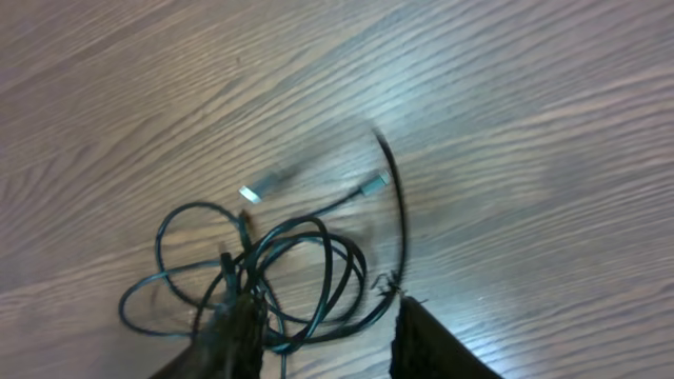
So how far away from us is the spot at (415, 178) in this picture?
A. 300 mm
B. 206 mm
A. 300 mm
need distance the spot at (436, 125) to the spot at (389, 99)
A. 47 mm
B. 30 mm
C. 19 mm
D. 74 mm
A. 47 mm
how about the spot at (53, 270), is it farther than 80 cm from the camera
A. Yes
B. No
B. No
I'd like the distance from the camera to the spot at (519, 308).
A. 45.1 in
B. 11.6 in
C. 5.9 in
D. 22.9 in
B. 11.6 in
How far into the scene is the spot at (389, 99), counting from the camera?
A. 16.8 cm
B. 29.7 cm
B. 29.7 cm
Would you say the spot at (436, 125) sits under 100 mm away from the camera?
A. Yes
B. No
B. No
